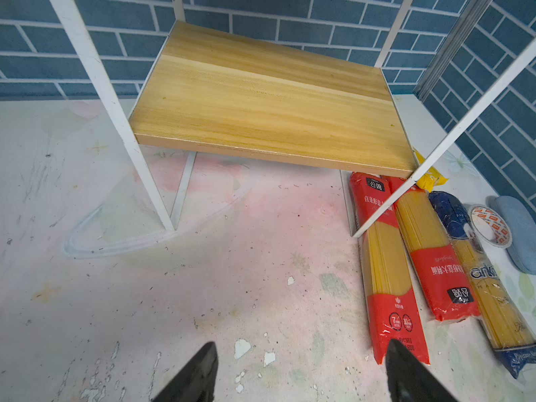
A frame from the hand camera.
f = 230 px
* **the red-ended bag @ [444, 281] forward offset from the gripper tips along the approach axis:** 0.202 meters
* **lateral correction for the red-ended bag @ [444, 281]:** right
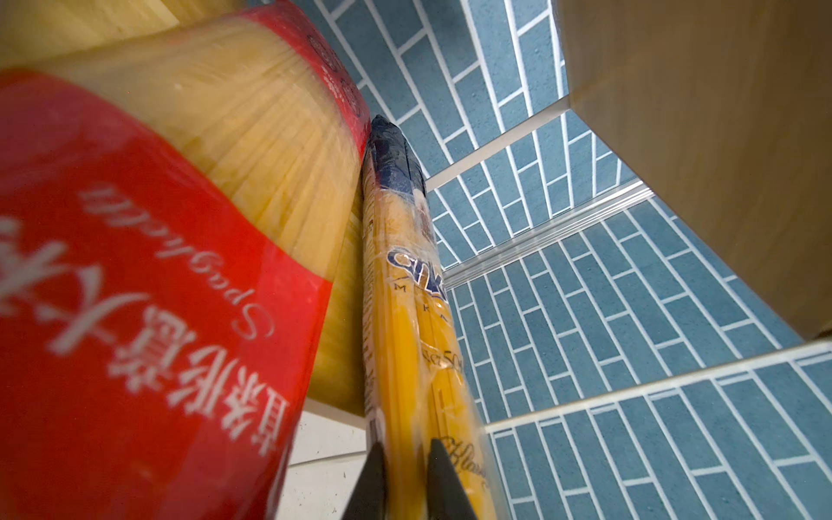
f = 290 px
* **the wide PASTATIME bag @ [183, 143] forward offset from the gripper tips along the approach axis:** 0.014 meters
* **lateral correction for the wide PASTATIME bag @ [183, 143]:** left
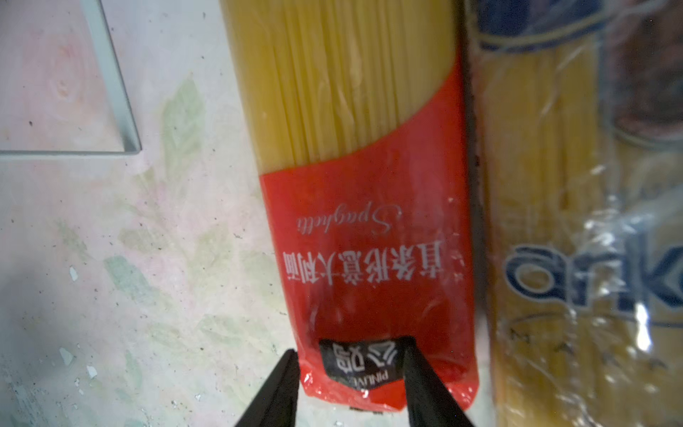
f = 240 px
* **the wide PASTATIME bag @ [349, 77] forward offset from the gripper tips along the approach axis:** 0.019 meters
